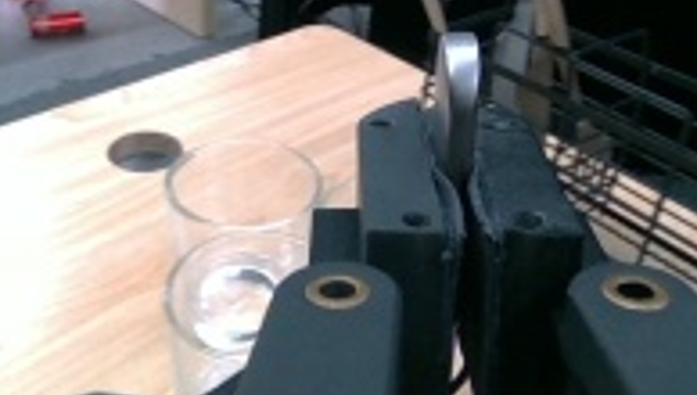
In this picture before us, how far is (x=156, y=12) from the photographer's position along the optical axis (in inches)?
88.60

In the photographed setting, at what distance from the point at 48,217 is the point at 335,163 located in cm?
18.7

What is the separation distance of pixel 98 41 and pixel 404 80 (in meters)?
1.616

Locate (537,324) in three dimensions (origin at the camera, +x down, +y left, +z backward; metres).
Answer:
(0.013, -0.020, -0.082)

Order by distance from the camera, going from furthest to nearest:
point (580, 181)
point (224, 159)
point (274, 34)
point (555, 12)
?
point (274, 34), point (580, 181), point (224, 159), point (555, 12)

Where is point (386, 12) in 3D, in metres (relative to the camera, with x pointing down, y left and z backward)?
(-0.398, -0.082, -1.642)

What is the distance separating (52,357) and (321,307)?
351 mm

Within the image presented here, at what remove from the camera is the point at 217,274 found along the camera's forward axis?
1.138 ft

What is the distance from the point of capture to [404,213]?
0.275ft

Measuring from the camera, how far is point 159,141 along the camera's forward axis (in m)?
0.544

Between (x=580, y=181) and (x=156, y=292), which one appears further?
(x=580, y=181)

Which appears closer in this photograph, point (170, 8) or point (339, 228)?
point (339, 228)

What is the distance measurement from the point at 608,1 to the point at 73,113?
3.123 feet

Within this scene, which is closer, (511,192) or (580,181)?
(511,192)

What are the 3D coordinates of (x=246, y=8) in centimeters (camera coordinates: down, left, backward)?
(-55.8, 30.0, -226.5)

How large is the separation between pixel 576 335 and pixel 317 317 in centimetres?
2.4

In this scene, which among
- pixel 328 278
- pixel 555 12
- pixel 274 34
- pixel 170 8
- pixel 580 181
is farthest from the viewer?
pixel 170 8

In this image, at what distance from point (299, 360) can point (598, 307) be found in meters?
0.027

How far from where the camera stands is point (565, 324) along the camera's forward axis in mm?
75

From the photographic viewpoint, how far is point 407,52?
1667 millimetres

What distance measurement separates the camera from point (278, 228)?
0.346 metres

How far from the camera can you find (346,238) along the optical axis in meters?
0.091

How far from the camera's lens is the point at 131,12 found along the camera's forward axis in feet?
7.326
